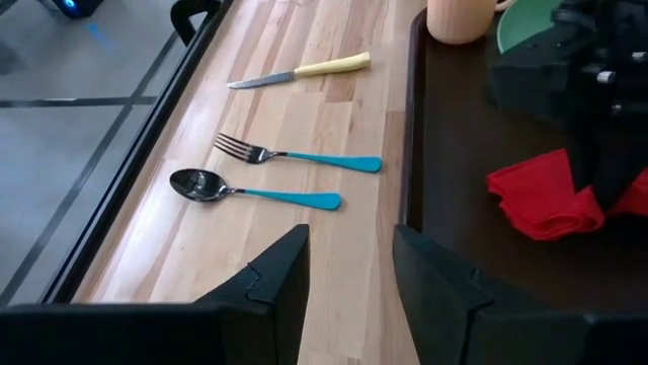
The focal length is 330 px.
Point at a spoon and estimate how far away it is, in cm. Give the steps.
Location: (196, 184)
Endpoints: (170, 180), (335, 209)
Size in pixels = √((335 - 170)² + (209 - 180)²) = 168 px
Real size ≈ 19.2 cm
Distance from the camera = focal length · real size / size in pixels = 330 · 19.2 / 168 = 37.7 cm
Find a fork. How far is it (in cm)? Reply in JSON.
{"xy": [244, 151], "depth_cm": 40.7}
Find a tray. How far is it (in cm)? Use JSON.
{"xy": [581, 273], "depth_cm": 26.0}
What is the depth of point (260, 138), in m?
0.420
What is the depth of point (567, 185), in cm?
28.6
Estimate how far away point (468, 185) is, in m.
0.323
